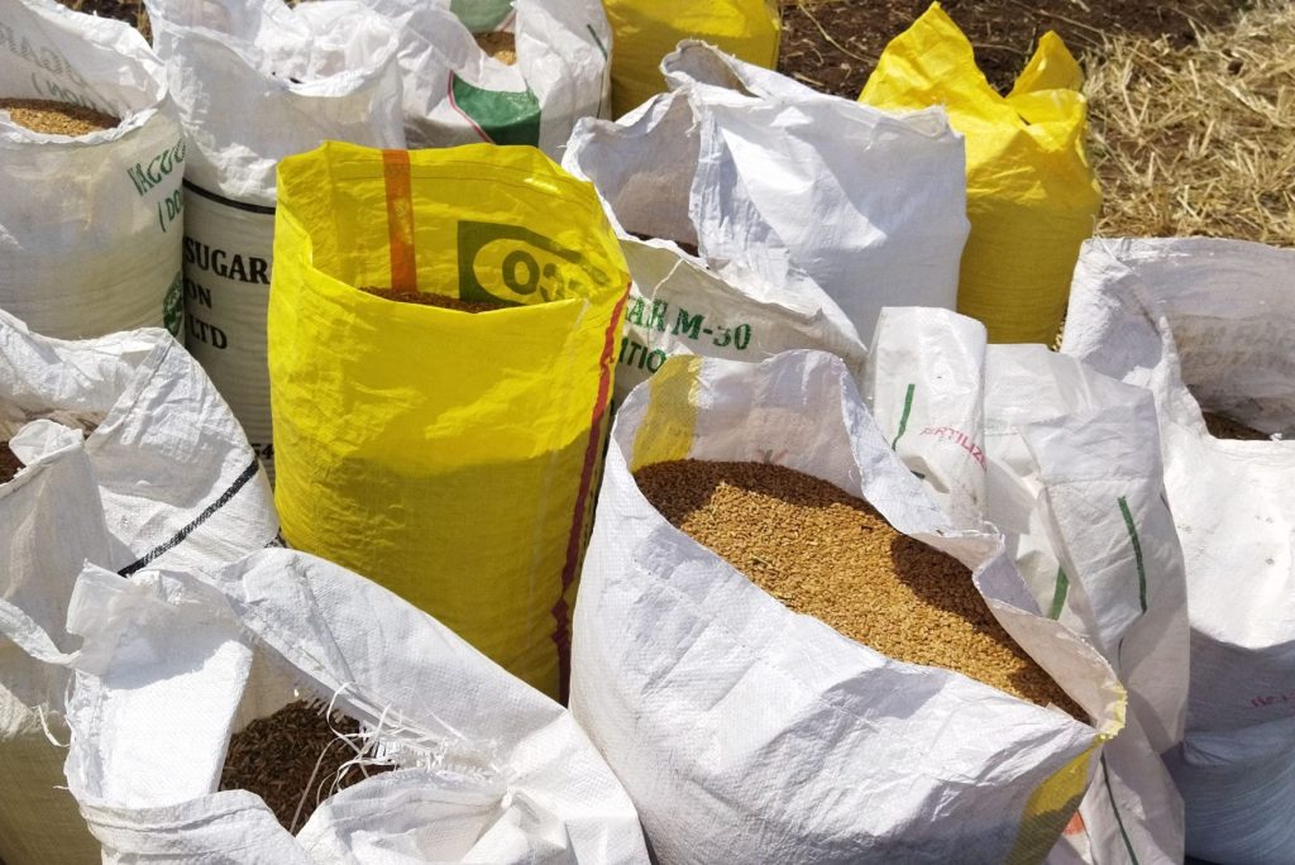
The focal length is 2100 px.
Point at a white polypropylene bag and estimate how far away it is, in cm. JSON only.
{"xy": [791, 191], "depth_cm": 319.6}
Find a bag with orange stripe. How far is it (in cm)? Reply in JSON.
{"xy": [447, 380], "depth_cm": 255.2}
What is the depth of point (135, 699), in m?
2.285
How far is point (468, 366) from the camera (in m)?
2.545
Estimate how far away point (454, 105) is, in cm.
346.2
